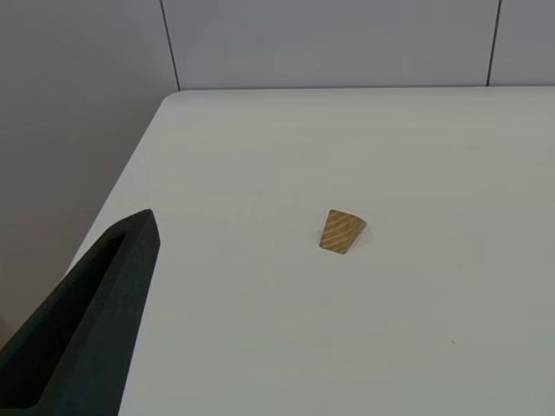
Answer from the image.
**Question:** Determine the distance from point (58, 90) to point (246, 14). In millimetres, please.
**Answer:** It's about 277 millimetres.

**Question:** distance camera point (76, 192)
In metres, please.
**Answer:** Point (76, 192) sits about 0.899 metres away.

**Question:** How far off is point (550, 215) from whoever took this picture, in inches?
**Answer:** The camera is 19.8 inches from point (550, 215).

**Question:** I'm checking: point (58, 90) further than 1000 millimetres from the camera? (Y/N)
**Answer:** N

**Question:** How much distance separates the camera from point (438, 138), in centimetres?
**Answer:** I'd estimate 62.8 centimetres.

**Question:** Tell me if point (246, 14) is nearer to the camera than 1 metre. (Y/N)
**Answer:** Y

